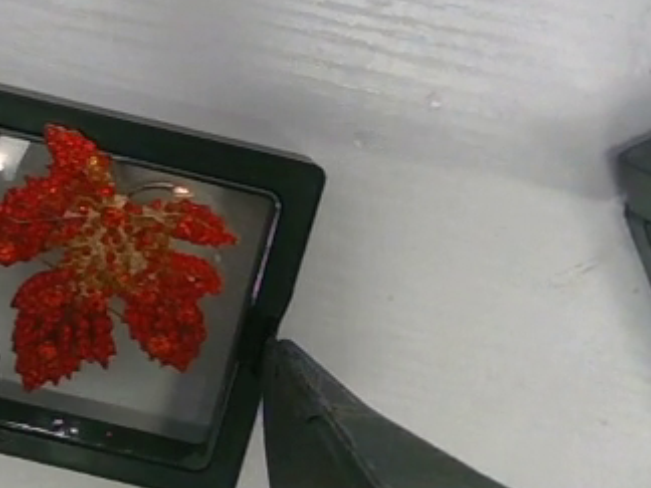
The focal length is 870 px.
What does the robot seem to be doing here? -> Handling a framed display case
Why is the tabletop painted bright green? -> It isn't; the tabletop is whitish.
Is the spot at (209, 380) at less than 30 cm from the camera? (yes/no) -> Yes
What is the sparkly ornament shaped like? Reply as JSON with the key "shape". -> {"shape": "leaf"}
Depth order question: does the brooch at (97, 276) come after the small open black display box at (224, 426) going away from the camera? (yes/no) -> No
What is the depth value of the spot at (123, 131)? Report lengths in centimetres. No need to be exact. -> 15 cm
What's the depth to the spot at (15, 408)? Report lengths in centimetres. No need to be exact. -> 16 cm
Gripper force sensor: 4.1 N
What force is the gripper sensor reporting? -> 4.1 N
